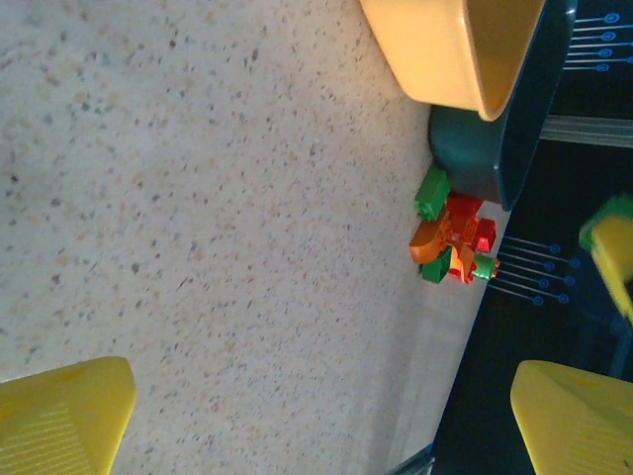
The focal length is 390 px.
Input: Could you tell me how far apart pixel (534, 373) and pixel (349, 280) really are? Report lengths in cm.
Output: 21.2 cm
Input: Say the depth of pixel (349, 280). Report lengths in cm.
Output: 29.5 cm
Input: Give an estimate of the distance between pixel (550, 339) and pixel (41, 117). Report lengths in cm.
Output: 83.8 cm
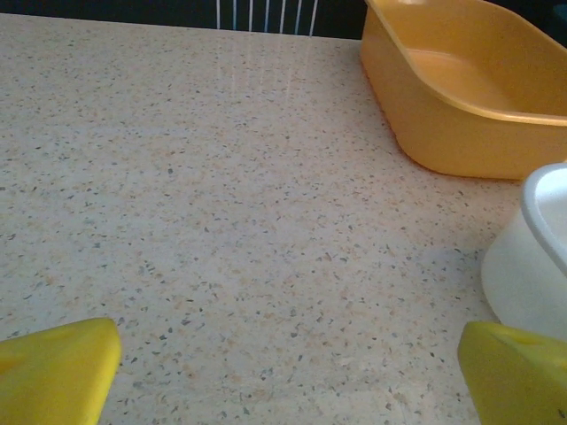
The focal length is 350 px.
Input: Could you tell me how far apart pixel (431, 88) and pixel (128, 21) really are? Report lengths in cm.
Output: 35.0 cm
Input: Say the depth of pixel (431, 88). Report lengths in cm.
Output: 22.2 cm
Input: Give an estimate of the distance between pixel (254, 334) and pixel (418, 206). Report lengths in cm.
Output: 14.5 cm
